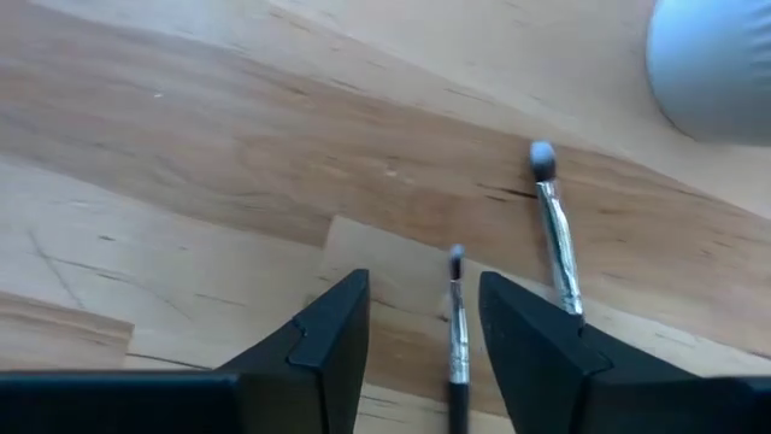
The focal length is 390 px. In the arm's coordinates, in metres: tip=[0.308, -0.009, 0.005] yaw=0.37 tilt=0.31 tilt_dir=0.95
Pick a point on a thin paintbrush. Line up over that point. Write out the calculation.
Thin paintbrush: at (455, 316)
Going straight down, the gripper lands at: (420, 285)
Gap right in the picture ≈ 0.011 m
Gap up in the picture ≈ -0.011 m
Picture right, in the arm's axes = (cos(yaw), sin(yaw)) = (cos(0.37), sin(0.37)) = (0.932, 0.362)
Picture up, in the arm's axes = (-sin(yaw), cos(yaw)) = (-0.362, 0.932)
Move = gap right × picture right + gap up × picture up = 0.011 × (0.932, 0.362) + (-0.011) × (-0.362, 0.932) = (0.014, -0.006) m
Goal = tip + move = (0.308, -0.009) + (0.014, -0.006) = (0.322, -0.015) m
Length of the move = √(0.014² + (-0.006)²) = 0.015 m
Lined up before the move (within 0.02 m)? 0.015 < 0.02, so yes
